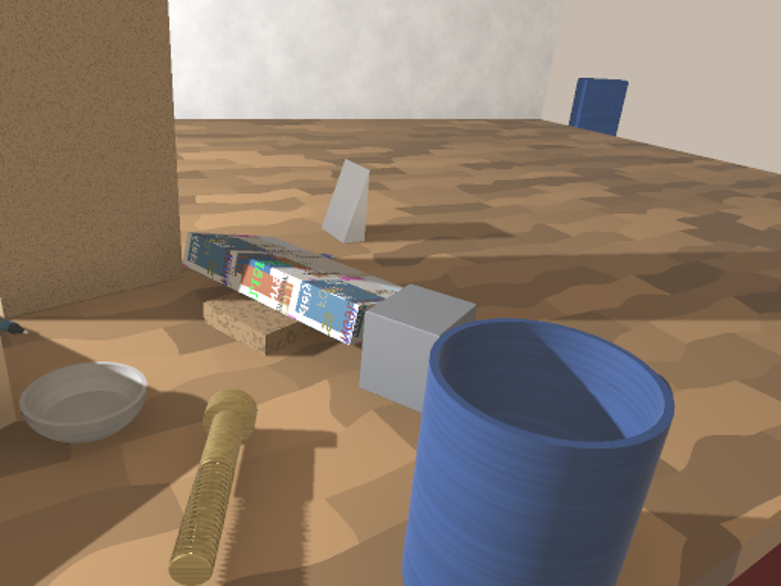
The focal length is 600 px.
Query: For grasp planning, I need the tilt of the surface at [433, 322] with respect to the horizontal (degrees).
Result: 0
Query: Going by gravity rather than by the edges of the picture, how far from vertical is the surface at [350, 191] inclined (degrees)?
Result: 18
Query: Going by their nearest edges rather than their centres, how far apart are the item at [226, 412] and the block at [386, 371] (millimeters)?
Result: 68
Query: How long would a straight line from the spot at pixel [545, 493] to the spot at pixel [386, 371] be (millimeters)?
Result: 173
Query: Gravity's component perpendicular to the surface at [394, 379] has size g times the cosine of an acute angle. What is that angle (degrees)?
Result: 90
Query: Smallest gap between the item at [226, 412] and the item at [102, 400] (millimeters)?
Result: 31
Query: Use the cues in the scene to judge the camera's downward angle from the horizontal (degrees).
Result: 24
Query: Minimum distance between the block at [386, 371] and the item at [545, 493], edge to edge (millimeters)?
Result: 66
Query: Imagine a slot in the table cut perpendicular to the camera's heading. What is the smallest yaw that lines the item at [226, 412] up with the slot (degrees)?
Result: 85
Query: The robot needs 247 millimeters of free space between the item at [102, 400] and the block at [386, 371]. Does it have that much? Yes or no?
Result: No
